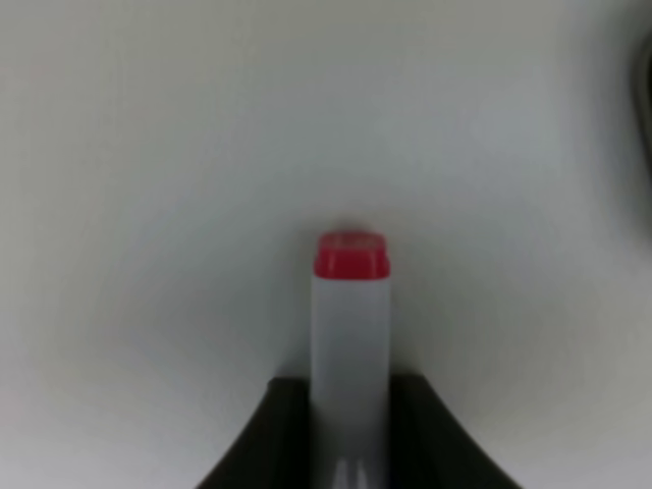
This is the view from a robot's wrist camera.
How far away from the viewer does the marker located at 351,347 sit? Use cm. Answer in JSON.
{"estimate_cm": 9.4}
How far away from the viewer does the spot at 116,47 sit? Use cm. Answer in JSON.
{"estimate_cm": 10.5}
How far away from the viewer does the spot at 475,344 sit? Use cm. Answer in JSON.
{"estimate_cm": 11.9}
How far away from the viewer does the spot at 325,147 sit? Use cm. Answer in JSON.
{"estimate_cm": 10.9}
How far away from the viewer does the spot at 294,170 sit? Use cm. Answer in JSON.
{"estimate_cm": 11.0}
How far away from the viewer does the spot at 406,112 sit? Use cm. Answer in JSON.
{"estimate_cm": 10.8}
